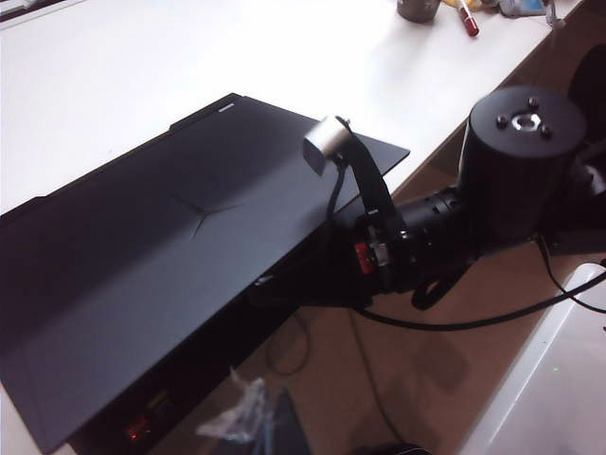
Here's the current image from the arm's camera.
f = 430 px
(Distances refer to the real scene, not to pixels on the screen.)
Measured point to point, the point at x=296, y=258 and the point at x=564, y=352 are 0.33 meters apart.
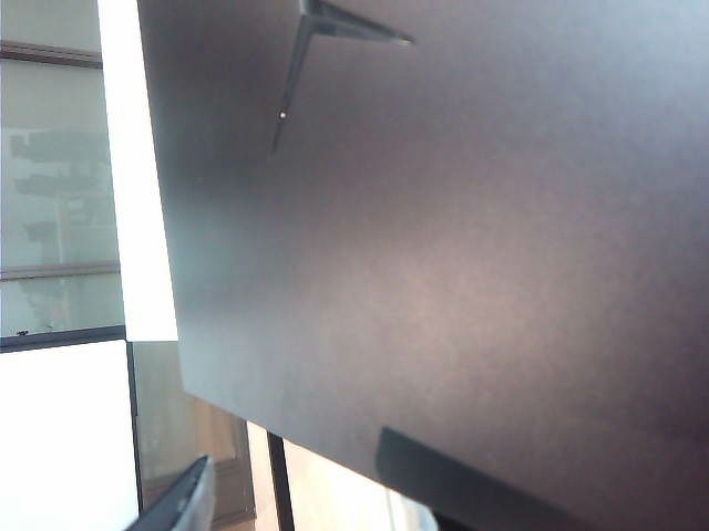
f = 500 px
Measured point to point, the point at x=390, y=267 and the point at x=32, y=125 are 2.37 meters apart.
